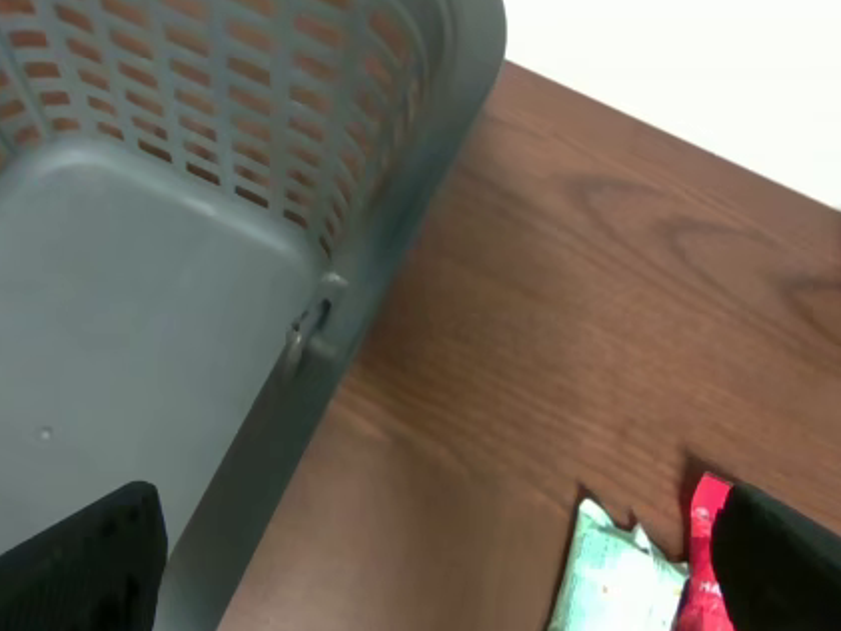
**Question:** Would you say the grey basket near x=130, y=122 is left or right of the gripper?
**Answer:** left

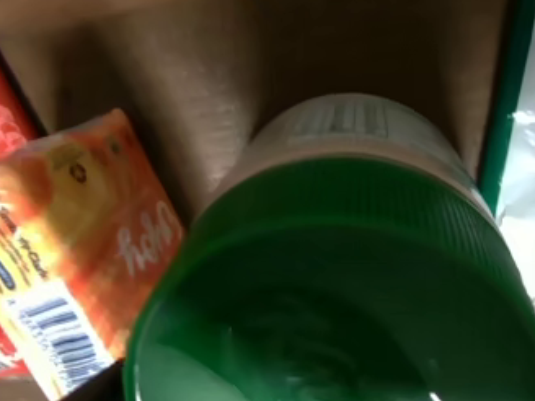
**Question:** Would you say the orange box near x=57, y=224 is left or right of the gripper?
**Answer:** left

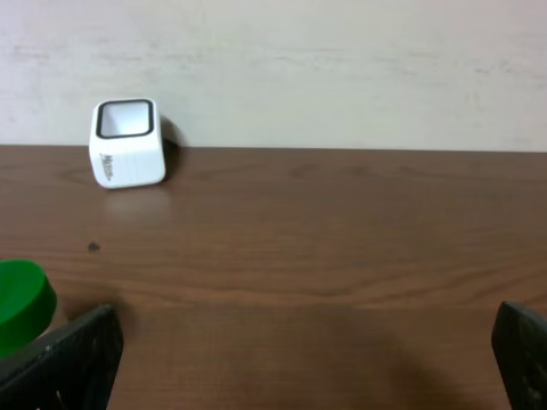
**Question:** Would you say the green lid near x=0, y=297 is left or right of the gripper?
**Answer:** left

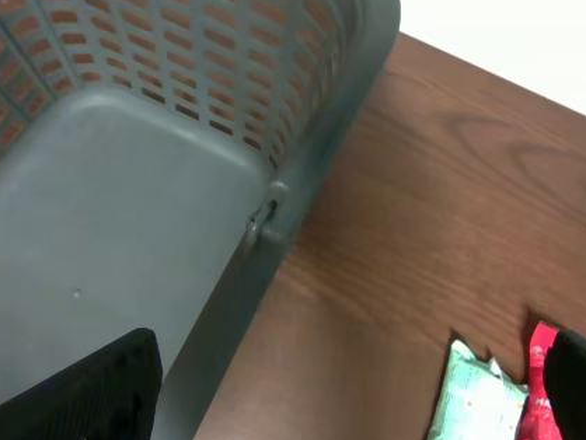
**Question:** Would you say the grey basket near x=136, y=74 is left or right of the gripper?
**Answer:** left

